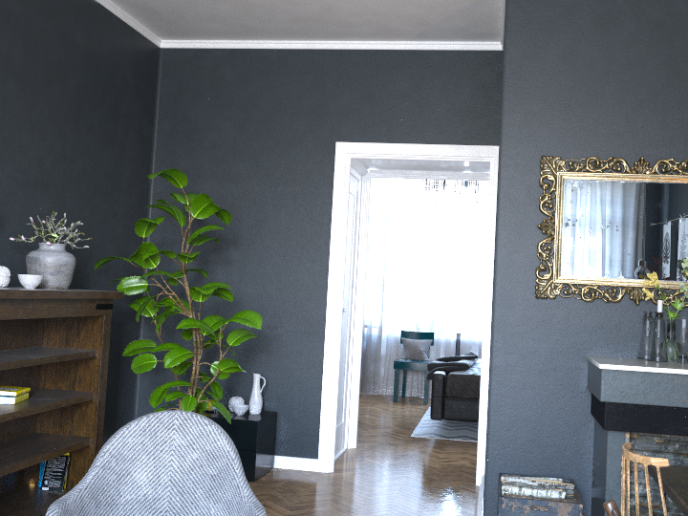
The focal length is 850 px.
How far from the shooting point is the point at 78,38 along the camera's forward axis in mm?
5053

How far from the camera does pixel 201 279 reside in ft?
20.0

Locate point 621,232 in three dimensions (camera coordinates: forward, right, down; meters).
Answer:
(4.46, 1.47, -0.13)

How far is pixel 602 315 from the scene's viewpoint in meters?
4.48

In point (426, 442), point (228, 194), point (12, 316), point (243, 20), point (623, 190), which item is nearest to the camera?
point (12, 316)

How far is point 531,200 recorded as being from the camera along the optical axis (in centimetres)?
457

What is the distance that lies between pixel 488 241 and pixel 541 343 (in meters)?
1.31

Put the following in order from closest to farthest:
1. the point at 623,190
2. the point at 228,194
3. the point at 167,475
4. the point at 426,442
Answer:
1. the point at 167,475
2. the point at 623,190
3. the point at 228,194
4. the point at 426,442

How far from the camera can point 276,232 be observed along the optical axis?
600 centimetres

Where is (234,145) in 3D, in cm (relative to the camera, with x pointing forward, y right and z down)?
(608, -78, -81)

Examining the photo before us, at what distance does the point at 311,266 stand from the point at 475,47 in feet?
6.21

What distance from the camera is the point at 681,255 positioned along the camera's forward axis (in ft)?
14.4

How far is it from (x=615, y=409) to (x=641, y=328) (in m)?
0.67

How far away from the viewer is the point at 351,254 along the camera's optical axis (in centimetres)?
662

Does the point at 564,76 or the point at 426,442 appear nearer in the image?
the point at 564,76

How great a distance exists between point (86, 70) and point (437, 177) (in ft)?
9.33

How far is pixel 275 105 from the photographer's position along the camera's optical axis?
19.8 feet

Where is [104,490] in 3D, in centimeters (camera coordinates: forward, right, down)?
(270, -75, 73)

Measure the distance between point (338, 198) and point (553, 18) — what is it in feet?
6.48

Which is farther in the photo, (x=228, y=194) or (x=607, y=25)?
(x=228, y=194)

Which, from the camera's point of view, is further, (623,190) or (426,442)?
(426,442)

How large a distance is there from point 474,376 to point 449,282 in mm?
2828

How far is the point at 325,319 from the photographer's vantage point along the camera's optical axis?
591 centimetres
